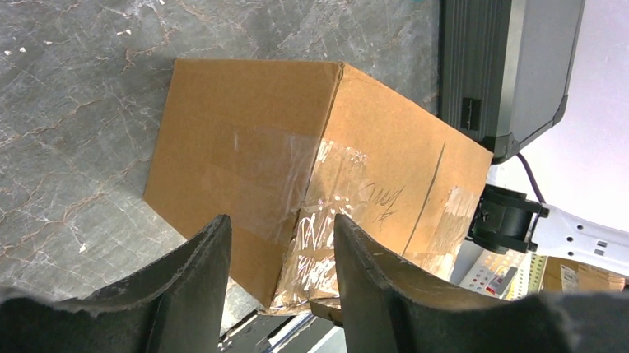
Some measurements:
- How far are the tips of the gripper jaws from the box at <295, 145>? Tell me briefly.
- The box at <295, 145> sits 1.3 inches from the gripper's fingertips.
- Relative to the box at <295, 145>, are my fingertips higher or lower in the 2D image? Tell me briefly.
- The fingertips are lower in the 2D image.
